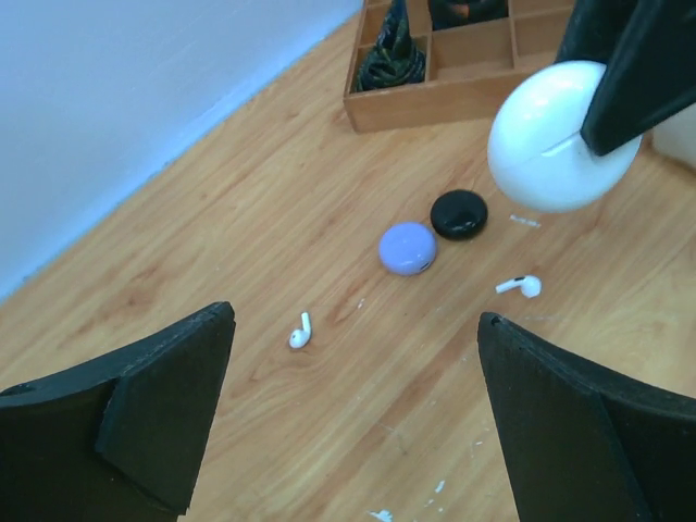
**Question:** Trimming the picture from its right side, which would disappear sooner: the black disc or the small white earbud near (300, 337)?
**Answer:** The black disc.

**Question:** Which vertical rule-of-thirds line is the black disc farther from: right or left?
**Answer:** Left.

